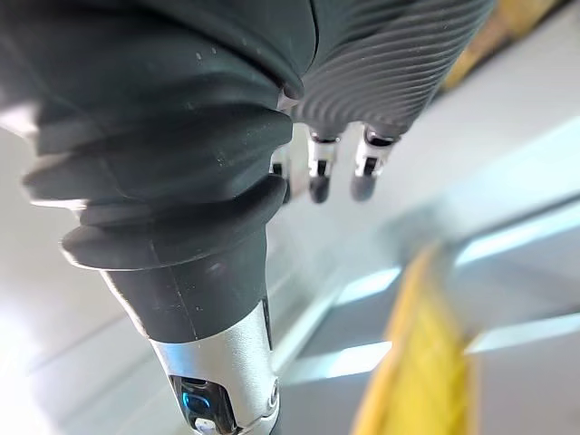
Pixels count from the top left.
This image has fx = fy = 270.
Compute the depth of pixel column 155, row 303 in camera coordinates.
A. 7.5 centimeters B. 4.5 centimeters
A. 7.5 centimeters
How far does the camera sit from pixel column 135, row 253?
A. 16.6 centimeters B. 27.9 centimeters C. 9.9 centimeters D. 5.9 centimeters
D. 5.9 centimeters
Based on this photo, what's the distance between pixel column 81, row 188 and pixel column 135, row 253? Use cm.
1.6 centimeters
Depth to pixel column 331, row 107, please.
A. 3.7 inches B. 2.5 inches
A. 3.7 inches
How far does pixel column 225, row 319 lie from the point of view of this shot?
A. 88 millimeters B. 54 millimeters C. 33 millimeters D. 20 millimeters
A. 88 millimeters
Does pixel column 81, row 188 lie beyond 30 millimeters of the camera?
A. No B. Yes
B. Yes
